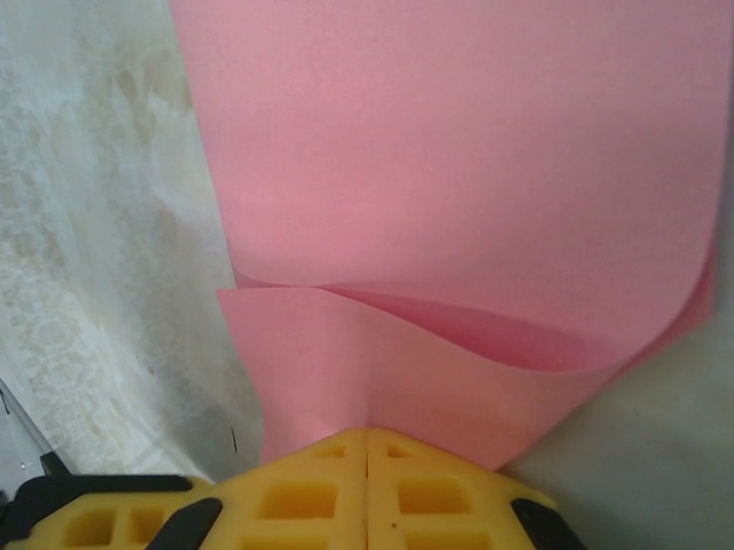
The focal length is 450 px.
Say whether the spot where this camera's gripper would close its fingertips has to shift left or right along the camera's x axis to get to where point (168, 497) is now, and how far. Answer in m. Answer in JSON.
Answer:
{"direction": "left", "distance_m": 0.052}

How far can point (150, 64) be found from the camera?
10.8 centimetres

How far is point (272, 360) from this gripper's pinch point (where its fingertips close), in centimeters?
3.1

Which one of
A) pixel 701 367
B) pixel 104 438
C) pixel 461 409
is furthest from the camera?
pixel 104 438

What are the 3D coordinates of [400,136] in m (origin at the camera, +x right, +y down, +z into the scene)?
(0.005, -0.022, 0.068)

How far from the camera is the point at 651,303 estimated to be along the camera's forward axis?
0.052 meters

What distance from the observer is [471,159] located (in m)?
0.061

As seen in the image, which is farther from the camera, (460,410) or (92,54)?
(92,54)

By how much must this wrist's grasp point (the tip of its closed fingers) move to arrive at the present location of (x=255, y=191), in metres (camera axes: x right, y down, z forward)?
(-0.024, -0.054, 0.001)

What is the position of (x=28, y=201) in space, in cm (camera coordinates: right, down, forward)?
(-16.2, -3.8, 21.2)

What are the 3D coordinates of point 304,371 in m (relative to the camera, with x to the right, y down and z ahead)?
(-0.014, 0.020, 0.098)

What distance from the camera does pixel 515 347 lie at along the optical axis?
2.53 inches

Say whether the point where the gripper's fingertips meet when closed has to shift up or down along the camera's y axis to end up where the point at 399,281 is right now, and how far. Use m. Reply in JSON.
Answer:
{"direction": "up", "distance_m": 0.035}

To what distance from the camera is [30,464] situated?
48.5 cm

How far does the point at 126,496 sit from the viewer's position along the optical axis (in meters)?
0.113

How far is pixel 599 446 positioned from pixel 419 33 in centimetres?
6.1

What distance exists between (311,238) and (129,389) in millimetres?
147

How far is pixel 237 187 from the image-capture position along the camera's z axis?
0.098 m

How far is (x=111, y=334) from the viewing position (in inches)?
7.24

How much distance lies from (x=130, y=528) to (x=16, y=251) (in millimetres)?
225

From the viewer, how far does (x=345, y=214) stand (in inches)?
3.09

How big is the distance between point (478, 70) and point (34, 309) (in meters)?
0.305

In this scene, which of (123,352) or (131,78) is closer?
(131,78)

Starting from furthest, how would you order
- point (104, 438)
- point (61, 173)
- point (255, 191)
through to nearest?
point (104, 438), point (61, 173), point (255, 191)

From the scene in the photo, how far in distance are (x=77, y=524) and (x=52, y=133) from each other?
13.6 cm

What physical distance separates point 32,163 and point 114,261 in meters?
0.075
